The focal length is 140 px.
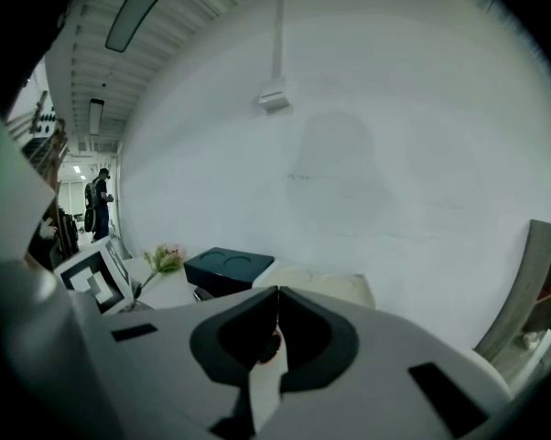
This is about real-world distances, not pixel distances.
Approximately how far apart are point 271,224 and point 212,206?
267 millimetres

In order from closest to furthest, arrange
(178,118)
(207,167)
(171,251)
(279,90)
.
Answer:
(279,90)
(171,251)
(207,167)
(178,118)

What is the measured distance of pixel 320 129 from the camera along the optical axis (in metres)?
0.33

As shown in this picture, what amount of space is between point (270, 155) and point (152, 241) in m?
1.17

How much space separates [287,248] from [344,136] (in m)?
0.36

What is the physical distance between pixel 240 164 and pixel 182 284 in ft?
1.46

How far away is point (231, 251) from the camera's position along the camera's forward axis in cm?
48.9

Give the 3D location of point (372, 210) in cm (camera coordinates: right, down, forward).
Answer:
(24.7, -2.3, 30.9)

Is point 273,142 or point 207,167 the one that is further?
point 207,167

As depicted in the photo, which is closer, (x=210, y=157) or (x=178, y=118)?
(x=210, y=157)

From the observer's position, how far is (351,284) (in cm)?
28.0

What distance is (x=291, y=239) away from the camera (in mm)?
413

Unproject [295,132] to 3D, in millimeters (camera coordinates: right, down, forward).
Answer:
(55, -253, 354)

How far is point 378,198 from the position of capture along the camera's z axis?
0.972 feet

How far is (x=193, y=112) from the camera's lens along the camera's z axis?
0.53 metres

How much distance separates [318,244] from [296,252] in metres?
0.07

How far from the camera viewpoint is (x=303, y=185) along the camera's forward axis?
1.221 ft

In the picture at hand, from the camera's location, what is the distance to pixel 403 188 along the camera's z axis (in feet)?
0.87

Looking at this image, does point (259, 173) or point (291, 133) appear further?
point (259, 173)

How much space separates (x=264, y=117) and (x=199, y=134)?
333 mm

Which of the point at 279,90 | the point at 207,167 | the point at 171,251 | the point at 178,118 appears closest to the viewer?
the point at 279,90

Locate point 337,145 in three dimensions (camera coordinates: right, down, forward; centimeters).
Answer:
(16.1, -19.5, 31.6)

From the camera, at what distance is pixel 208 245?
57.6 centimetres
